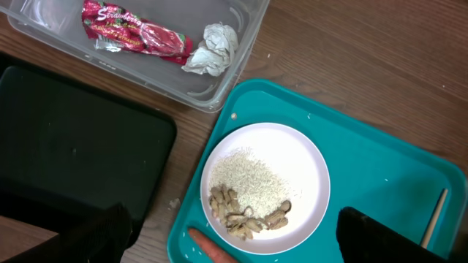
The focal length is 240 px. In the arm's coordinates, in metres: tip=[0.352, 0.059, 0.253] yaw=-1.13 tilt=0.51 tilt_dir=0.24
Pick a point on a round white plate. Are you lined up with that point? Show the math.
Round white plate: at (278, 145)
Going straight down, the gripper lands at: (214, 163)
Gap right in the picture ≈ 0.094 m
Gap up in the picture ≈ 0.028 m
Picture right, in the arm's axes = (cos(yaw), sin(yaw)) = (cos(-1.13), sin(-1.13)) = (0.427, -0.904)
Picture up, in the arm's axes = (-sin(yaw), cos(yaw)) = (0.904, 0.427)
Move = gap right · picture right + gap up · picture up = 0.094 · (0.427, -0.904) + 0.028 · (0.904, 0.427) = (0.065, -0.073) m
Goal = tip + move = (0.352, 0.059) + (0.065, -0.073) = (0.417, -0.014) m
Length of the move = √(0.065² + (-0.073)²) = 0.098 m
Lined up (within 0.02 m)? 0.098 ≥ 0.02, so no
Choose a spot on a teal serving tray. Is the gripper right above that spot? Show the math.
Teal serving tray: at (390, 177)
Going straight down, the gripper lands at: (214, 163)
Gap right in the picture ≈ 0.279 m
Gap up in the picture ≈ -0.023 m
Picture right, in the arm's axes = (cos(yaw), sin(yaw)) = (cos(-1.13), sin(-1.13)) = (0.427, -0.904)
Picture up, in the arm's axes = (-sin(yaw), cos(yaw)) = (0.904, 0.427)
Move = gap right · picture right + gap up · picture up = 0.279 · (0.427, -0.904) + (-0.023) · (0.904, 0.427) = (0.098, -0.262) m
Goal = tip + move = (0.352, 0.059) + (0.098, -0.262) = (0.450, -0.203) m
Length of the move = √(0.098² + (-0.262)²) = 0.280 m
Lined up (within 0.02 m)? 0.280 ≥ 0.02, so no
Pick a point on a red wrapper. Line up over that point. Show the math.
Red wrapper: at (124, 32)
Going straight down, the gripper lands at: (214, 163)
Gap right in the picture ≈ -0.122 m
Gap up in the picture ≈ 0.173 m
Picture right, in the arm's axes = (cos(yaw), sin(yaw)) = (cos(-1.13), sin(-1.13)) = (0.427, -0.904)
Picture up, in the arm's axes = (-sin(yaw), cos(yaw)) = (0.904, 0.427)
Move = gap right · picture right + gap up · picture up = -0.122 · (0.427, -0.904) + 0.173 · (0.904, 0.427) = (0.104, 0.184) m
Goal = tip + move = (0.352, 0.059) + (0.104, 0.184) = (0.456, 0.243) m
Length of the move = √(0.104² + 0.184²) = 0.211 m
Lined up to begin with (within 0.02 m)? 0.211 ≥ 0.02, so no
